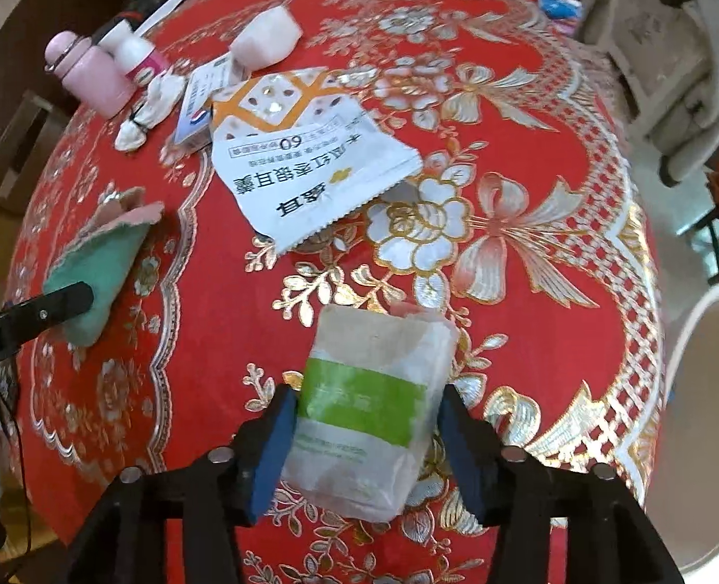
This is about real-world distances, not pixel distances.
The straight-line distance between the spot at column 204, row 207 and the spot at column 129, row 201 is 6.2 cm.
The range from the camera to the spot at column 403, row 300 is 13.7 cm.
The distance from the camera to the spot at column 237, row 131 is 14.1 cm.
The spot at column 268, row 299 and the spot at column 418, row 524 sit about 12.6 cm from each other.
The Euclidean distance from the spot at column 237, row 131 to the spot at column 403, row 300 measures 11.8 cm.
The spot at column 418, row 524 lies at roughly 10.9 cm from the camera.
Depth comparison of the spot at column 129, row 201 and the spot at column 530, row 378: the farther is the spot at column 129, row 201.
